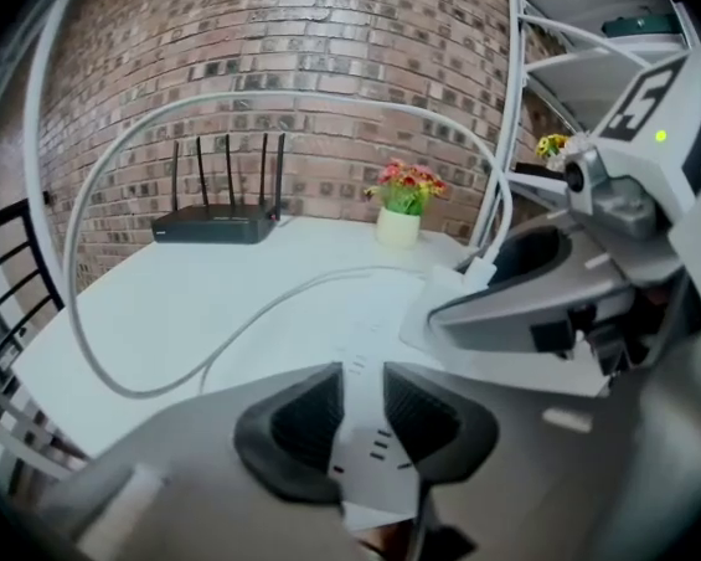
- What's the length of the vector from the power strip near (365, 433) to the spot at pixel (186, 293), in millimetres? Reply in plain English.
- About 244 millimetres, straight-line.
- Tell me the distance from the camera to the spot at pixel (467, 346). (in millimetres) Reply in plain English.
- It's 93 millimetres away.
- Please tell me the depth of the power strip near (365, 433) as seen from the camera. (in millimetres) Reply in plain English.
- 102 millimetres, roughly.
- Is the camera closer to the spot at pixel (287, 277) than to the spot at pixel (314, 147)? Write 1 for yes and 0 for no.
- 1
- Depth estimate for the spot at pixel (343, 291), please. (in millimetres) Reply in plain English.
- Somewhere near 241 millimetres.
